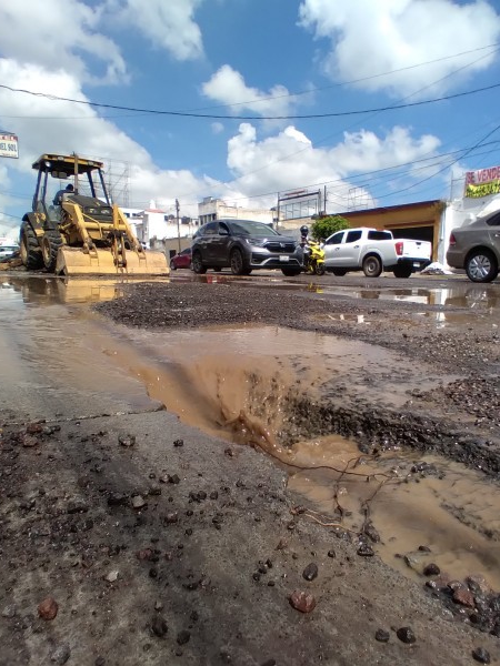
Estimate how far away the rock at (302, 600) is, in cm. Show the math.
Endpoints: (288, 602), (316, 602)
True span ≈ 6.8 cm
Apparent span = 316 - 288 = 28 px
Focal length ≈ 520 px
Depth = focal length × true span / apparent span = 520 × 6.8 / 28 = 126.3 cm
